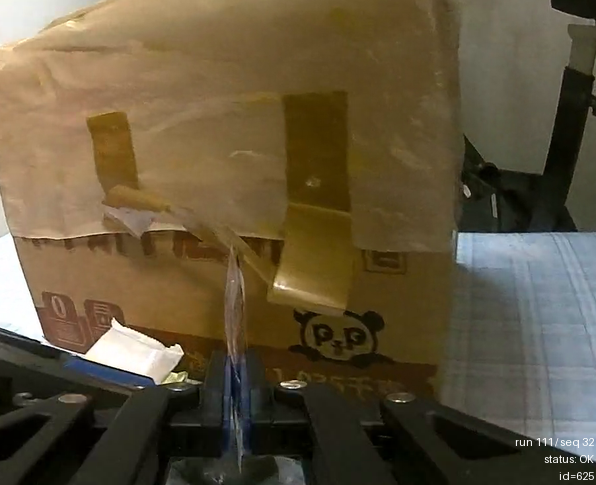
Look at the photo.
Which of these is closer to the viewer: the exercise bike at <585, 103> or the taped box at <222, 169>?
the taped box
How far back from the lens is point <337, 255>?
8.1 in
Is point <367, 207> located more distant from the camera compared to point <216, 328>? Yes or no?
no
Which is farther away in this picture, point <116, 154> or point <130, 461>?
point <116, 154>
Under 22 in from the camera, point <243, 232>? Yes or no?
yes
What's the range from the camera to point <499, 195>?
40.0 in
